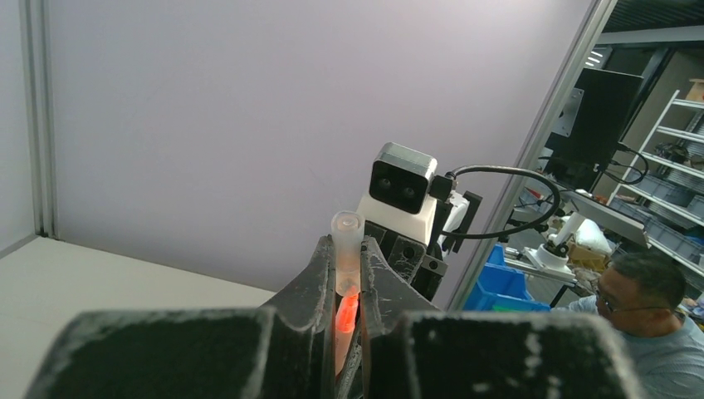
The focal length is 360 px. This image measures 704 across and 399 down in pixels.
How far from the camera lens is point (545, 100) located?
2.489ft

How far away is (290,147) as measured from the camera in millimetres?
789

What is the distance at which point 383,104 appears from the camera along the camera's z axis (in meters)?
0.757

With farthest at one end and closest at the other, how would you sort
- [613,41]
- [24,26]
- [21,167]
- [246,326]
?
1. [613,41]
2. [21,167]
3. [24,26]
4. [246,326]

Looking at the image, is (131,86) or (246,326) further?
(131,86)

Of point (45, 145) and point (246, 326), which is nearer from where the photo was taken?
point (246, 326)

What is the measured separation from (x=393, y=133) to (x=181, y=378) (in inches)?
30.49

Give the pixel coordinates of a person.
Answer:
(647, 307)

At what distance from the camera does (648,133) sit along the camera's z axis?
160.38 inches

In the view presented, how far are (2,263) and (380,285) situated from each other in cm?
95.1

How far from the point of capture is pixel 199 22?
0.694 m

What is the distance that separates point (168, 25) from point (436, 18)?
0.525m

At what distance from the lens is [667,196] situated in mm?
3847

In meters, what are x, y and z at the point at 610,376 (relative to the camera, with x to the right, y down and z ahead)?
(0.023, 0.015, 0.031)

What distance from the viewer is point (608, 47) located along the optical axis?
15.792ft

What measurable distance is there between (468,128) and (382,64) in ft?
0.765

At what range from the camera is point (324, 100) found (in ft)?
2.469

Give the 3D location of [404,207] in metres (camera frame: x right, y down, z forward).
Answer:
(0.037, 0.005, 0.258)
